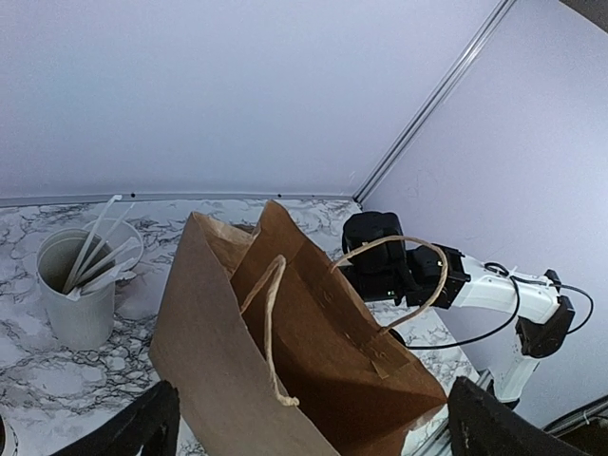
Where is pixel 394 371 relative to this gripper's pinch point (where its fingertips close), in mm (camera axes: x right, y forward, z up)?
(79, 183, -77)

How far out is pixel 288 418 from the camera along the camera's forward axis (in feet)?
0.626

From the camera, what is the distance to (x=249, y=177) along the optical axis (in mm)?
796

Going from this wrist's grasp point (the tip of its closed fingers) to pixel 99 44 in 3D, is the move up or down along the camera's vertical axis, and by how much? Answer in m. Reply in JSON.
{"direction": "up", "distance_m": 0.349}

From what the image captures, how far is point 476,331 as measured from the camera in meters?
0.846

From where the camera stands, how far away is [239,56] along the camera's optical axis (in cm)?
52.3

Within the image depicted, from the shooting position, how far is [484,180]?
0.819 metres

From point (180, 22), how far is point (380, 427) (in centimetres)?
62.3

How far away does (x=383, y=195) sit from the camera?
109.2 cm

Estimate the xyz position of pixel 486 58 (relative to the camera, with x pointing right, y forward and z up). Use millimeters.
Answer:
(527, 757, 522)

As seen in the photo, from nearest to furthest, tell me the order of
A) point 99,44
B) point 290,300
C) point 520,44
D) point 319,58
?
point 290,300
point 99,44
point 319,58
point 520,44

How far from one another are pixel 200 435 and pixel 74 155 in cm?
53.0

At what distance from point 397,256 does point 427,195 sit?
25.42 inches

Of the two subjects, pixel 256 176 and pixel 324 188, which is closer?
pixel 256 176

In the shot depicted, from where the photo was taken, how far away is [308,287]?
32.0cm

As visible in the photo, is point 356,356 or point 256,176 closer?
point 356,356

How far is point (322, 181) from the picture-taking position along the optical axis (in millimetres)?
974

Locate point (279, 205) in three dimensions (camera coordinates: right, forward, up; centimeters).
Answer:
(-2.9, 31.2, 2.8)

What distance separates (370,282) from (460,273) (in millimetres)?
121

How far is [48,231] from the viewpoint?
0.453 metres

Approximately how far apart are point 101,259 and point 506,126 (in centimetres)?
96.7

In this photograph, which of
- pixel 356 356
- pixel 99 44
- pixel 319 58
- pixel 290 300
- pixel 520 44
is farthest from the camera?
pixel 520 44

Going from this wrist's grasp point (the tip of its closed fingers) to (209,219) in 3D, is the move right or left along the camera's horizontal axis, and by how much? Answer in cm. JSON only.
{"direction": "left", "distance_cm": 8.6}

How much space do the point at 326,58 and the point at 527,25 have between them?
24.90 inches

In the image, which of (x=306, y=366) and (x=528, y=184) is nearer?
(x=306, y=366)

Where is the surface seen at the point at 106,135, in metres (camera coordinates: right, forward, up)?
(-0.378, 0.498, 0.184)

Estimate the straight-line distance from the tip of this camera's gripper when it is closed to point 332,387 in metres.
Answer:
0.259
